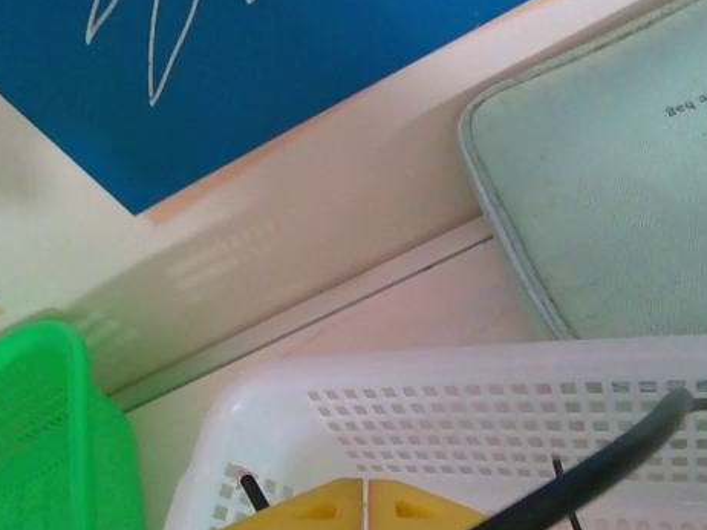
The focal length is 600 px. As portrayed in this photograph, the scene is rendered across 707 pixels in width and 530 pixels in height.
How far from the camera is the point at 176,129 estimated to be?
1.191ft

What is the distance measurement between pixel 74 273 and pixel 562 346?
0.336 meters

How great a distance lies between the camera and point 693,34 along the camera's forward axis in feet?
1.102

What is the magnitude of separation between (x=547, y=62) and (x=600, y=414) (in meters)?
0.222

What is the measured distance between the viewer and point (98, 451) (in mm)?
359

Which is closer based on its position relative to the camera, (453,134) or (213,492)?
(213,492)

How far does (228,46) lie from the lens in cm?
33.4

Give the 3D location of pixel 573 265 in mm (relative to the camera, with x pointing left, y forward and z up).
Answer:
(-107, 291, 0)

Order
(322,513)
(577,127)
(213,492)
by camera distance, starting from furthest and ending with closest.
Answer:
(577,127)
(213,492)
(322,513)

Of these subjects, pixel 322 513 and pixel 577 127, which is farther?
pixel 577 127

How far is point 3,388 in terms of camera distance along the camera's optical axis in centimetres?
44.3

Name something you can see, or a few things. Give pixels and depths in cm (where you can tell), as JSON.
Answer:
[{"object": "black cable", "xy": [556, 500]}, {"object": "pale green medicine bag", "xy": [661, 198], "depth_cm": 29.1}, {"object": "white basket", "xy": [508, 426], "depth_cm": 28.5}]

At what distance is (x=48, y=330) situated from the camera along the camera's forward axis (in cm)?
42.1

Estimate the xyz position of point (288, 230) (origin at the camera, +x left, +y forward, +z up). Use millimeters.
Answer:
(47, 441, 25)

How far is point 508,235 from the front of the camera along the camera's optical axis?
0.317 meters

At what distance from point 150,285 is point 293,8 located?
0.229m

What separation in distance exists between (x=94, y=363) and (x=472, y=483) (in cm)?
33.1

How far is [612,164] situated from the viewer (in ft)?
1.025
